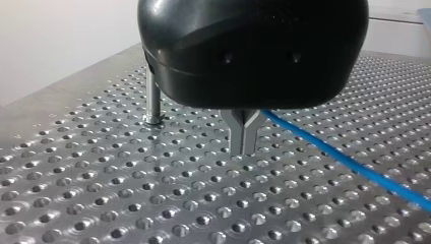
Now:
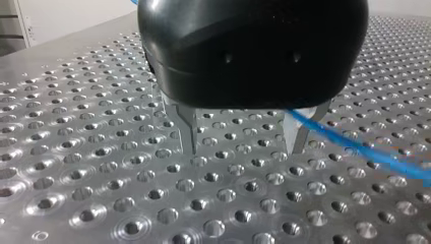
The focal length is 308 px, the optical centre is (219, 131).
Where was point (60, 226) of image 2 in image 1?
out of view
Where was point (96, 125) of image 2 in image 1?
[106, 199]
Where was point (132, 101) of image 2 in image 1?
[137, 165]
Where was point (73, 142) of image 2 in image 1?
[87, 223]
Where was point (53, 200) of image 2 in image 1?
out of view
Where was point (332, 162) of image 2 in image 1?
[343, 229]
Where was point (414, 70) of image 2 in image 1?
[391, 116]
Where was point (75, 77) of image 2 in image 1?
[73, 138]
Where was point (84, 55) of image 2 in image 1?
[77, 109]
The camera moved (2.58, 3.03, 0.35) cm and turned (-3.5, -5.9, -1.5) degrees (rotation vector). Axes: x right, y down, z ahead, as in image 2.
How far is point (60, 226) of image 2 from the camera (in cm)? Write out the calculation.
Same point in image 1: out of view, so can't triangulate
Depth by eye ≈ 12.1 cm
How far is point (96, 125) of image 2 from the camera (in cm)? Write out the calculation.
Same point in image 1: (106, 199)
Lens distortion: small
With the camera's turn undone = (106, 199) rotated by (3.5, 5.9, 1.5) degrees = (140, 175)
Shift in y = 175 - 125 = 50 px
Pixels from centre = 175 - 131 = 44 px
Depth = (focal length · move down - pixels from centre · move ahead) / shift = (308 · 3.03 - 44 · 0.35) / 50 = (933.24 - 15.4) / 50 = 917.84 / 50 = 18.4 cm
